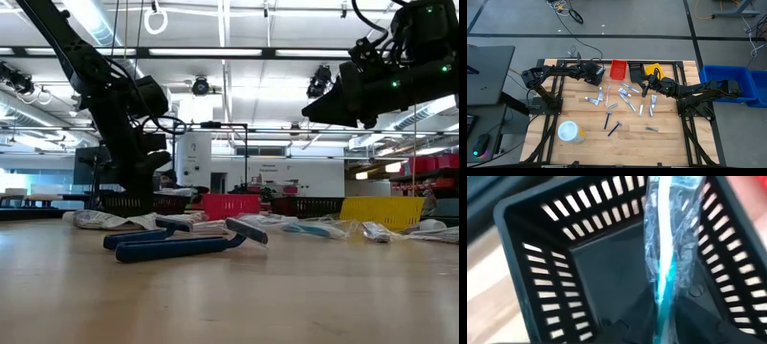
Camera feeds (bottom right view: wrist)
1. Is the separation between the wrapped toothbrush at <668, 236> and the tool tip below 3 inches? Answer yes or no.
yes
